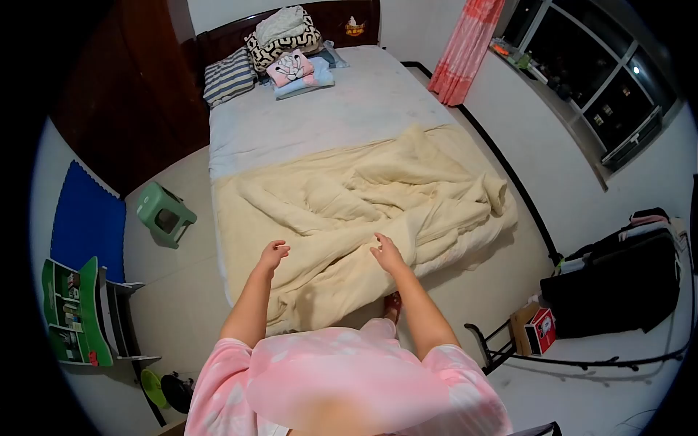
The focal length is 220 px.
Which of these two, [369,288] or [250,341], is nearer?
[250,341]

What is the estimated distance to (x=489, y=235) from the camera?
1.22 m

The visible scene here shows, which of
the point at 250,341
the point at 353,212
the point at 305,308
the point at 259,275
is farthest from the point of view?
the point at 353,212

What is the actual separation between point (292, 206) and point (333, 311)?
1.770ft

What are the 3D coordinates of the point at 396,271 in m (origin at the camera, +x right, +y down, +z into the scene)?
(0.070, 0.119, 0.568)

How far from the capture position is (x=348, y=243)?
1020 millimetres

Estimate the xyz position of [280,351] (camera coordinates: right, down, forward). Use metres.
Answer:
(-0.144, 0.206, 0.300)

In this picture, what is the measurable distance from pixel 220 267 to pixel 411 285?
1.01m

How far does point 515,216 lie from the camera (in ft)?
4.23

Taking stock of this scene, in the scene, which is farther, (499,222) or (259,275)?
(499,222)

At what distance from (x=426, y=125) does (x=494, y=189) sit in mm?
703

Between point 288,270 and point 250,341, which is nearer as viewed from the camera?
point 250,341

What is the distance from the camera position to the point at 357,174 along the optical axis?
1159 mm

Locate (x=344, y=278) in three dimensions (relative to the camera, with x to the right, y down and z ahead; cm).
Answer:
(-11.0, 23.2, 95.6)

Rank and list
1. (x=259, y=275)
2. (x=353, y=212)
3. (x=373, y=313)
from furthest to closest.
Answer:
(x=373, y=313) > (x=353, y=212) > (x=259, y=275)

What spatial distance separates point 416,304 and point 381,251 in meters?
0.19

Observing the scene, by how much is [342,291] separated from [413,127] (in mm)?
1170

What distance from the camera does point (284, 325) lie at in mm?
931

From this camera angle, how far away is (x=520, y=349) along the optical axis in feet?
3.67

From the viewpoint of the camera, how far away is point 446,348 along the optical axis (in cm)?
36.0

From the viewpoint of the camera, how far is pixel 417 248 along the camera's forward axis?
1.04 meters

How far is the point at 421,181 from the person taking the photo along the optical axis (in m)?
1.21

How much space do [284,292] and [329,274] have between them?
222 mm
